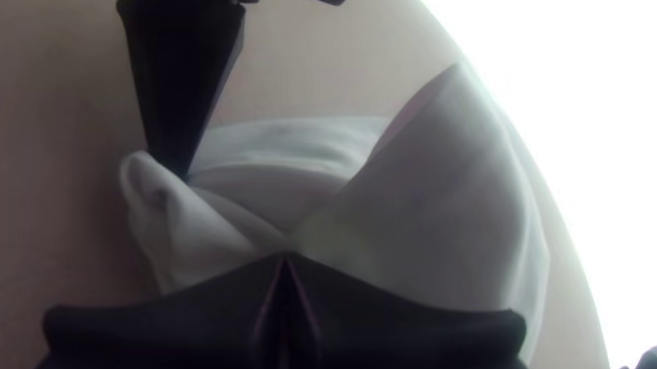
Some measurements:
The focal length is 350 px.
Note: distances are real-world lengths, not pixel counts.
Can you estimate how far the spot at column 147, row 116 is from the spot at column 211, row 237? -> 5.7 cm
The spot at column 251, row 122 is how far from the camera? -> 18.5 cm
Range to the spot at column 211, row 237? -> 12.5 cm
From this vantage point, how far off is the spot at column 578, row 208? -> 45.0 cm
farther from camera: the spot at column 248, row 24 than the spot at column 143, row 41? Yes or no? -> yes
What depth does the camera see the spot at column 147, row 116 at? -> 12.6 cm
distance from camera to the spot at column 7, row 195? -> 10.9 cm
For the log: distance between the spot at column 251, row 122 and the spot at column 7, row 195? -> 13.7 cm
